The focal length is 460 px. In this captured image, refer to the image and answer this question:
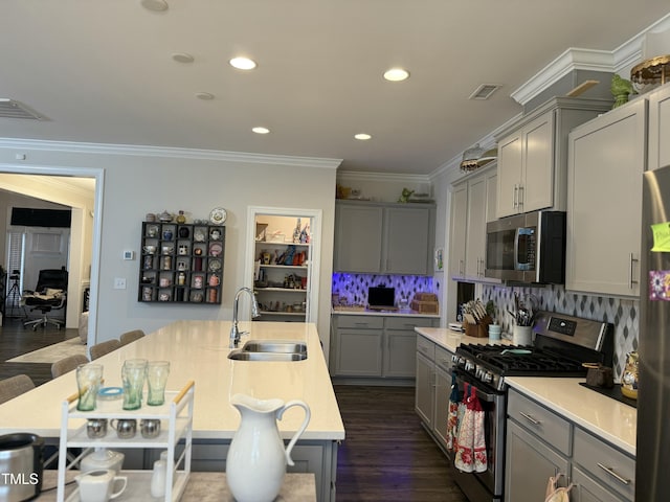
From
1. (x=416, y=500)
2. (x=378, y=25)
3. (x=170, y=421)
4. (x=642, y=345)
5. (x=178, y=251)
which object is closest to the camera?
(x=170, y=421)

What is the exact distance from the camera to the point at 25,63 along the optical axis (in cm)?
301

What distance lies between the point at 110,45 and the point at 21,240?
9.88 metres

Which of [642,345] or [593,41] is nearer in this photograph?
[642,345]

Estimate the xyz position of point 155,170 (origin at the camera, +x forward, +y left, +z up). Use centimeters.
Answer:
(517, 202, 90)

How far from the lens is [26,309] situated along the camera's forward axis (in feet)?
33.7

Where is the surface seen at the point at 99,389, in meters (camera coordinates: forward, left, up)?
(1.23, 0.63, -0.37)

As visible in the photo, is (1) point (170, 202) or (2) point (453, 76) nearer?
(2) point (453, 76)

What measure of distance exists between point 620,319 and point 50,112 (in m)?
4.57

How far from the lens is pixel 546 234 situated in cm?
251

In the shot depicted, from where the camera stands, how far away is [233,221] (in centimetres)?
529

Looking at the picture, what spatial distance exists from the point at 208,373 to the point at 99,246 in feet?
11.7

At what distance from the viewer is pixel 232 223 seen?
529cm

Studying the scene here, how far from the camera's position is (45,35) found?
262 centimetres

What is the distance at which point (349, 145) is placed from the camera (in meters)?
4.71

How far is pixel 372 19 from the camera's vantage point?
7.63 ft

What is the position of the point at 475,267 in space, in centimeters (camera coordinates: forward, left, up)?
(382, -117, -14)

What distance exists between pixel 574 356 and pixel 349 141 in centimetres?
281

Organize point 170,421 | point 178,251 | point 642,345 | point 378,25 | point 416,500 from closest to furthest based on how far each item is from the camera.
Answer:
point 170,421, point 642,345, point 378,25, point 416,500, point 178,251

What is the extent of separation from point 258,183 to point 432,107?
2.46m

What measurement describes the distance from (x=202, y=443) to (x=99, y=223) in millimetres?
4256

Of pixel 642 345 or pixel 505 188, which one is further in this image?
pixel 505 188

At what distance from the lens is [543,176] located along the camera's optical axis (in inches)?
102
